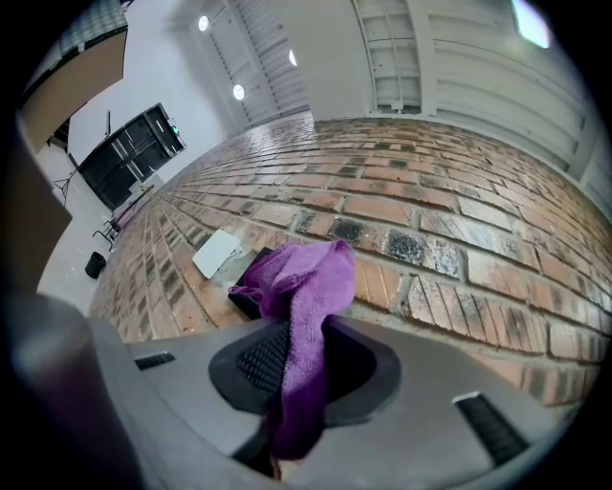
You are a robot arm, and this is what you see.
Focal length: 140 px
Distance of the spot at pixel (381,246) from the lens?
About 17.3 centimetres
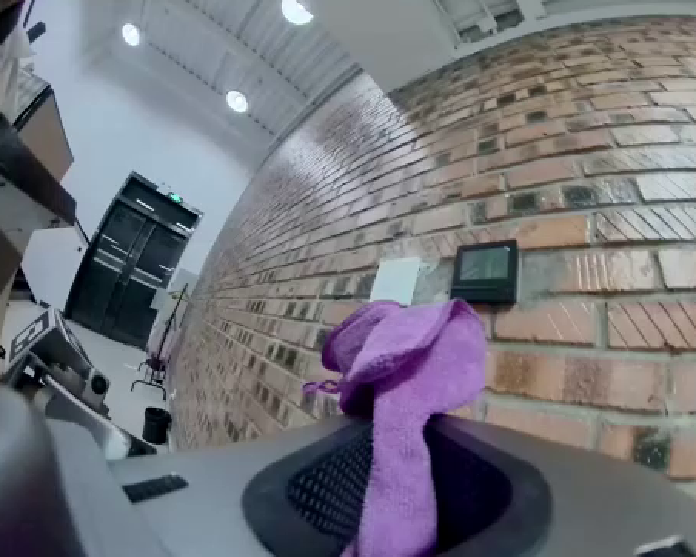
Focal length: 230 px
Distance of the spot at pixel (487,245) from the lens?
About 28.3 centimetres
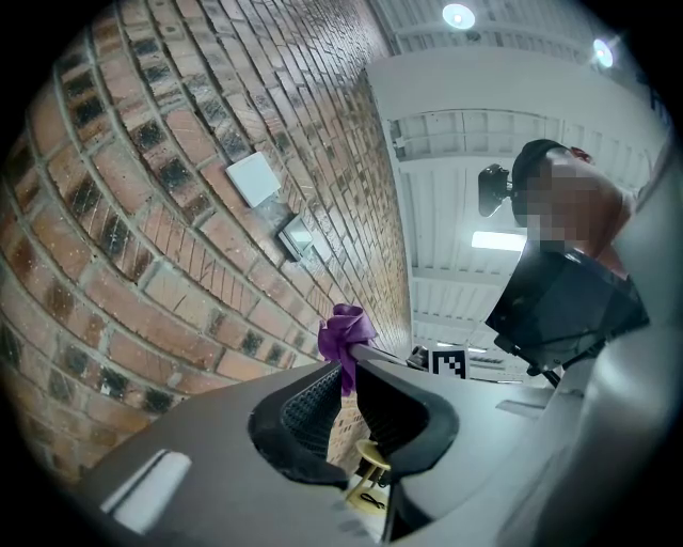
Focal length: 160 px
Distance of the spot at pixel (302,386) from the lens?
About 7.3 centimetres
